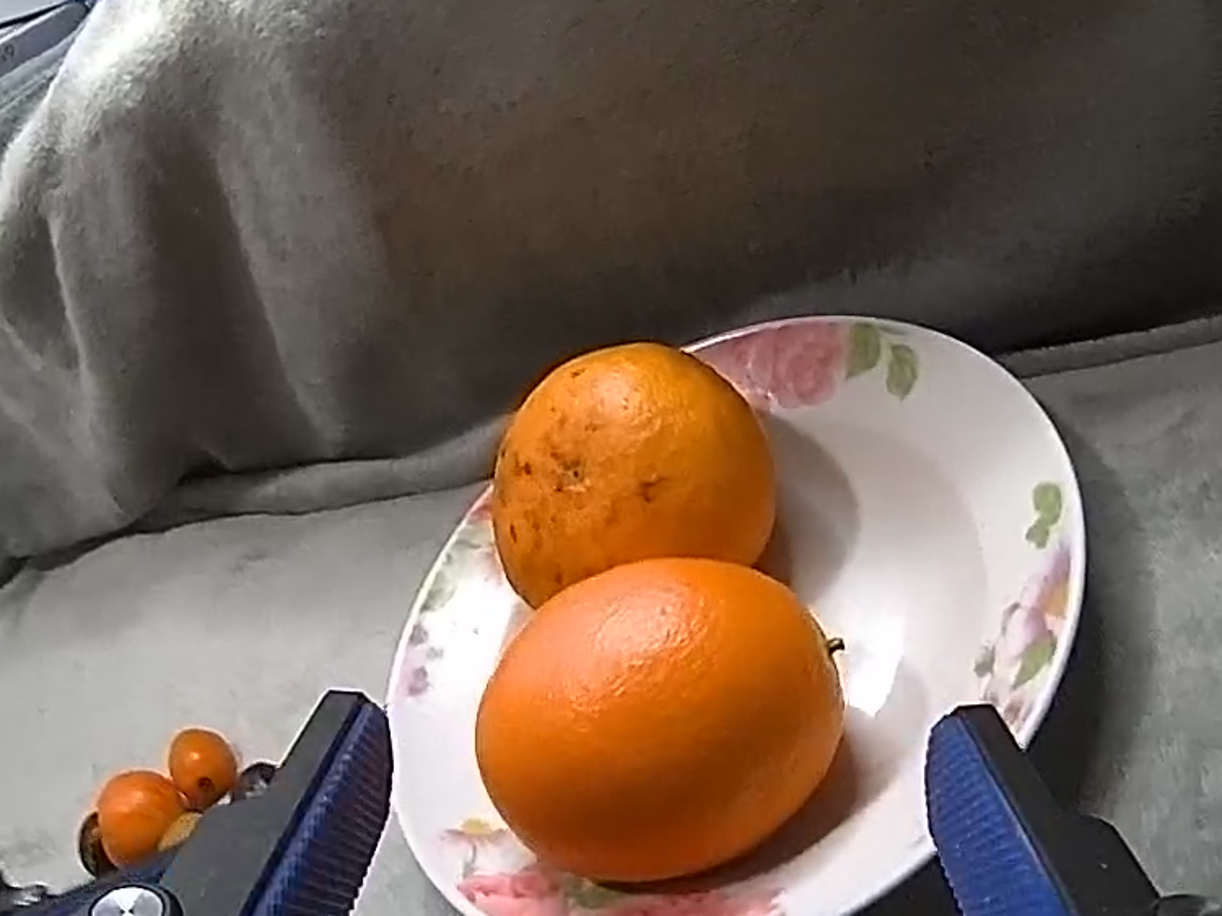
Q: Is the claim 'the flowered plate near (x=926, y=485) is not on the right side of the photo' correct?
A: no
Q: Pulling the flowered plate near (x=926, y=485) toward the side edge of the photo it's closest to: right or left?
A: right
